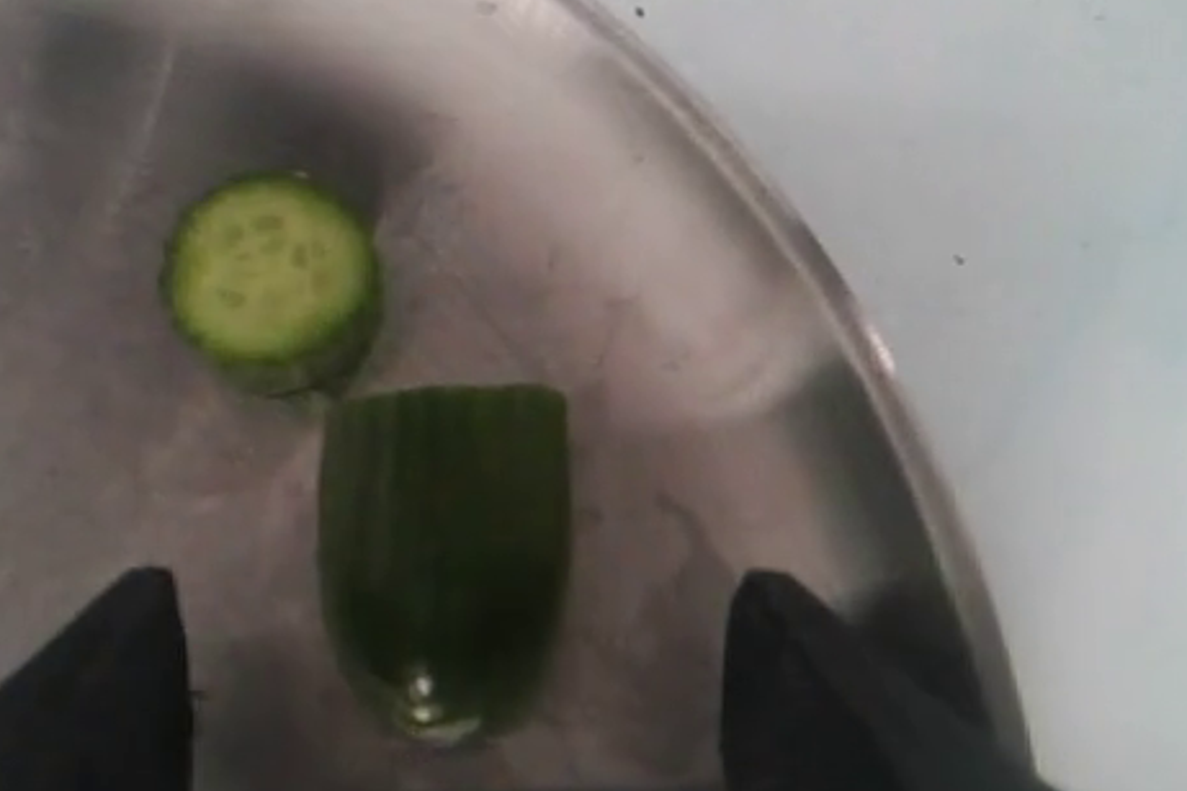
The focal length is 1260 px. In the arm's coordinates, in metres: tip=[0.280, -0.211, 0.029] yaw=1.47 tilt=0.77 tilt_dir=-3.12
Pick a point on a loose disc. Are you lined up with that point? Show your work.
Loose disc: pixel (271, 276)
Where the gripper would land if it went straight down: (460, 662)
Offset right in the image ≈ -0.020 m
Offset up in the image ≈ 0.039 m
Image right, in the arm's axes = (cos(yaw), sin(yaw)) = (cos(1.47), sin(1.47)) = (0.101, 0.995)
Image up, in the arm's axes = (-sin(yaw), cos(yaw)) = (-0.995, 0.101)
Move = offset right * image right + offset up * image up = -0.020 * (0.101, 0.995) + 0.039 * (-0.995, 0.101) = (-0.041, -0.016) m
Goal = tip + move = (0.280, -0.211) + (-0.041, -0.016) = (0.239, -0.227) m
Distance to move = sqrt((-0.041)^2 + (-0.016)^2) = 0.044 m
Lined up (within 0.02 m)? 0.044 >= 0.02, so no
